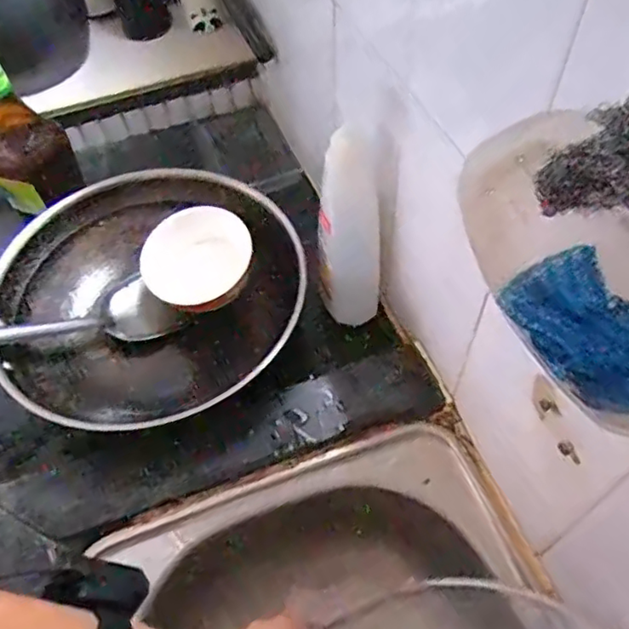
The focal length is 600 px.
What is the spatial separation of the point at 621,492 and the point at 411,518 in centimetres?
17.0

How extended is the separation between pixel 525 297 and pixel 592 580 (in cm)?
30.8

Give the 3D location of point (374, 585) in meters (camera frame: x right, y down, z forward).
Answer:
(0.049, 0.223, 0.514)

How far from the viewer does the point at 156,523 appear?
0.56 metres

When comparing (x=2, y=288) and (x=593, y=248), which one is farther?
(x=2, y=288)

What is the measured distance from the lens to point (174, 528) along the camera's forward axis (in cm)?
55.7

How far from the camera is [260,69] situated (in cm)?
85.4

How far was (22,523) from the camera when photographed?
55.2 cm

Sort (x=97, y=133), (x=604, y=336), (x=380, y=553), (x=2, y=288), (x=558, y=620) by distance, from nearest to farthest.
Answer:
(x=604, y=336) < (x=558, y=620) < (x=380, y=553) < (x=2, y=288) < (x=97, y=133)

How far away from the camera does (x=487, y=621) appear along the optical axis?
1.575ft

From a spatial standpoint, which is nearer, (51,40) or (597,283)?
(597,283)

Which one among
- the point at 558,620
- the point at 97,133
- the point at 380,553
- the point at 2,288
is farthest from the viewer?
the point at 97,133

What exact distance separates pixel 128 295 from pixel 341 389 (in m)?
0.27

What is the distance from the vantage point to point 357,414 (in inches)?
23.97

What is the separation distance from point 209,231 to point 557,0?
51.1 cm

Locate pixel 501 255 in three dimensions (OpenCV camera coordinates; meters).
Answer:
(0.089, -0.028, 0.288)

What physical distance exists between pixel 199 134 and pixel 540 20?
1.612 ft

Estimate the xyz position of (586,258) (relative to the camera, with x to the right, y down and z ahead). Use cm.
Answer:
(12.3, -2.6, 27.7)

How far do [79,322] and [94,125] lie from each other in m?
0.33

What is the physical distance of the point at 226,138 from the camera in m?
0.92

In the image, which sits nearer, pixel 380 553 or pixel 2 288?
pixel 380 553

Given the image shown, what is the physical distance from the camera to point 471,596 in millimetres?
491

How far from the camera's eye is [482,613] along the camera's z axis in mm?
484
